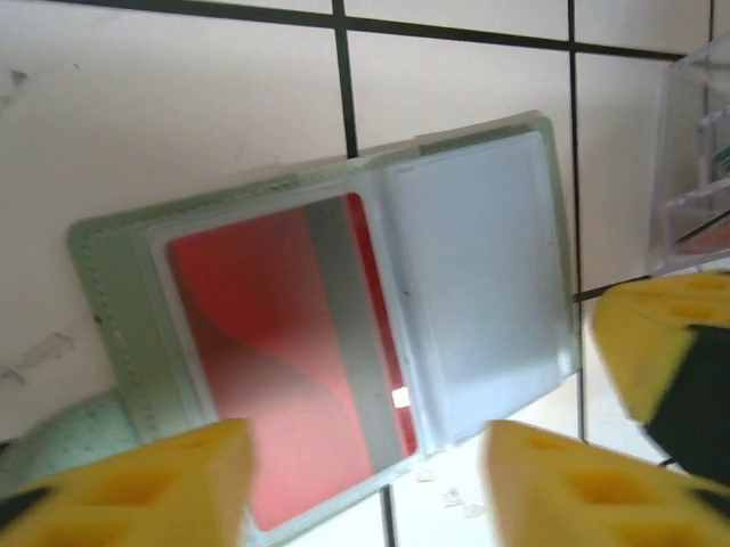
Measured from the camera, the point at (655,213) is 8.1 inches away.
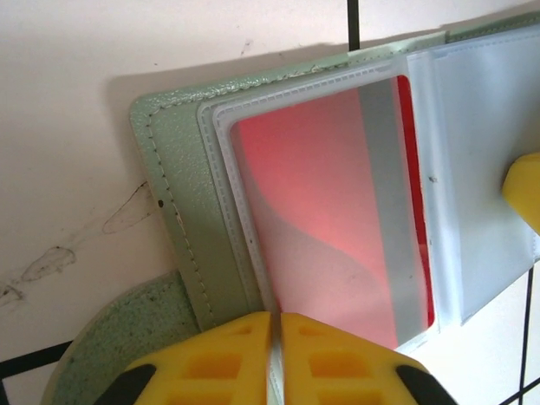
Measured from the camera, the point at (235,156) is 3.2 inches away.
